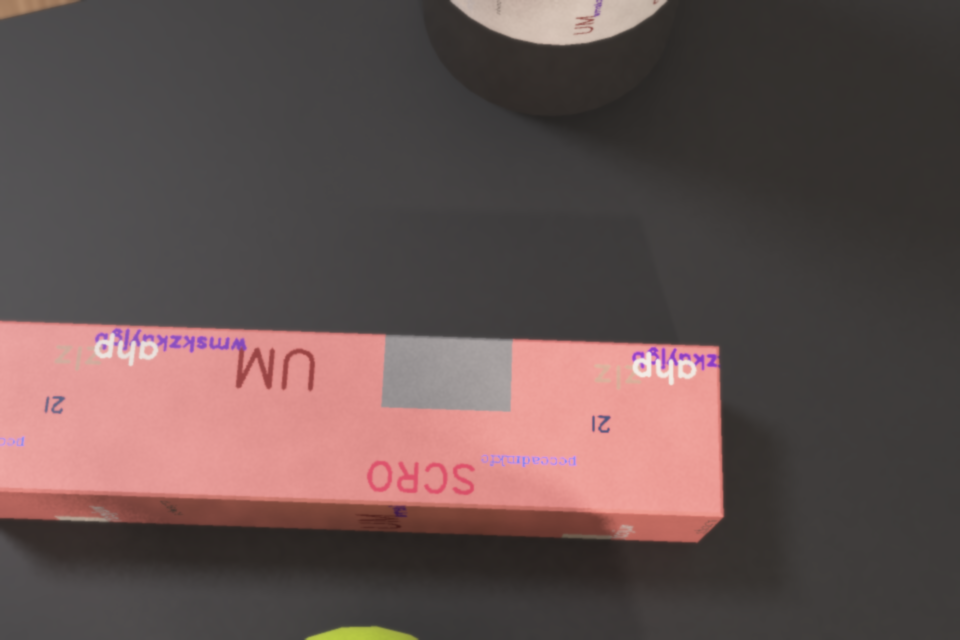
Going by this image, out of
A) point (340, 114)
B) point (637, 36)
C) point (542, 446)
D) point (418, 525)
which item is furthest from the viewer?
point (340, 114)

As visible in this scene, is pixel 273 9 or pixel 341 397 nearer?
pixel 341 397

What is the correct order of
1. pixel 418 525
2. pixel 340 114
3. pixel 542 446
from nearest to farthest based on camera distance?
pixel 542 446 → pixel 418 525 → pixel 340 114

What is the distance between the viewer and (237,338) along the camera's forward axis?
32.0 cm

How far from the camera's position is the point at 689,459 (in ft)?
1.023

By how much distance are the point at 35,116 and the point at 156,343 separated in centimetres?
10.4

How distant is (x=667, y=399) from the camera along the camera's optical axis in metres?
0.316

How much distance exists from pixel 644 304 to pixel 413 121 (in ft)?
0.284

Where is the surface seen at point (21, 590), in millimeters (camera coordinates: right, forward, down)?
(-119, 337, 70)

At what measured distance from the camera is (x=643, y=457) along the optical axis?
31.2cm

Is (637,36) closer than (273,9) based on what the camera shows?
Yes

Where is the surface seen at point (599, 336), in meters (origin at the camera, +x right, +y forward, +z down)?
(0.033, 0.362, 0.005)

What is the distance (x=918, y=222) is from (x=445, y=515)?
0.537ft

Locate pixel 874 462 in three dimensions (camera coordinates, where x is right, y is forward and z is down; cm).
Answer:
(10.6, 35.1, 3.8)

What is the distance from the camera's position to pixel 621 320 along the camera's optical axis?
14.30 inches

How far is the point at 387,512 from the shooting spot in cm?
31.7

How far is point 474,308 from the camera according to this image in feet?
1.194

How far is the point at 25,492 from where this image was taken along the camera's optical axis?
0.308m

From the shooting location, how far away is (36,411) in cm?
31.4

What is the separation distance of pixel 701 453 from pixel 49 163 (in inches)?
8.03

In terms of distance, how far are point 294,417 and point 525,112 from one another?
124 millimetres

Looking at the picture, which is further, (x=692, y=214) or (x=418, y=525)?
(x=692, y=214)

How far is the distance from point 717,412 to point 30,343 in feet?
0.552
